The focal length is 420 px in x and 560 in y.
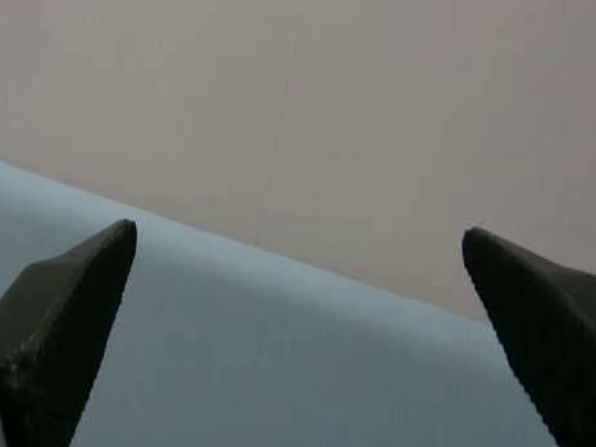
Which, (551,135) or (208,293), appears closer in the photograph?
(208,293)

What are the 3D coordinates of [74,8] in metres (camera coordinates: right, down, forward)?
(-0.392, -0.284, 0.705)

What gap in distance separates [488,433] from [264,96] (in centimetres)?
55.9

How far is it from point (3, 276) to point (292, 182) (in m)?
0.52

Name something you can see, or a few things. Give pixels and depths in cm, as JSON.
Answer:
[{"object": "wall", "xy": [308, 85], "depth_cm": 76.0}]

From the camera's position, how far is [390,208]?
79.9cm

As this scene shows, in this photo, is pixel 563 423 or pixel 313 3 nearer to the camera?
pixel 563 423

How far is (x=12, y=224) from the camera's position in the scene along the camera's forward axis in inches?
12.36

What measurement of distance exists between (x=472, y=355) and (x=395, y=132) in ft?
1.63

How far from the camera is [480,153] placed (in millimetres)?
806

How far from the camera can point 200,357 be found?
315mm

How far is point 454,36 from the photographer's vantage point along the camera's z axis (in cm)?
77.0

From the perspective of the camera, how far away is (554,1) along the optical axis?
77.2cm

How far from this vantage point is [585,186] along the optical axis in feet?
2.74

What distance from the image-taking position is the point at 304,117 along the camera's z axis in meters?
0.77

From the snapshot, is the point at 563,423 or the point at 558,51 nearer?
the point at 563,423

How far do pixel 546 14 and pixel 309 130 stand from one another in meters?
0.44

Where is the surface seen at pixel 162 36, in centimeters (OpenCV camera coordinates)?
(-24.3, -25.0, 72.9)
